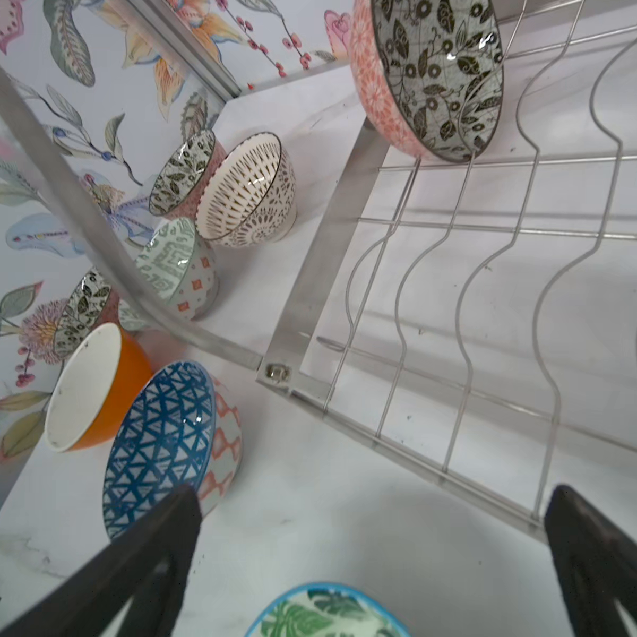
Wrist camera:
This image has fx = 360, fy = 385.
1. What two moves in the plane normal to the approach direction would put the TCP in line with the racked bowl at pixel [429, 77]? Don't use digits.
Right by five centimetres, up by eleven centimetres
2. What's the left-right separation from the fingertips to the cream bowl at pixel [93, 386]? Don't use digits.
Left by twenty-nine centimetres
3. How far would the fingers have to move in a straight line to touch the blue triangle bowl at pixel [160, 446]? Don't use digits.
Twenty-seven centimetres
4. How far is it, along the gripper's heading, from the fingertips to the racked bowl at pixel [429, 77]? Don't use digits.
Twenty-three centimetres
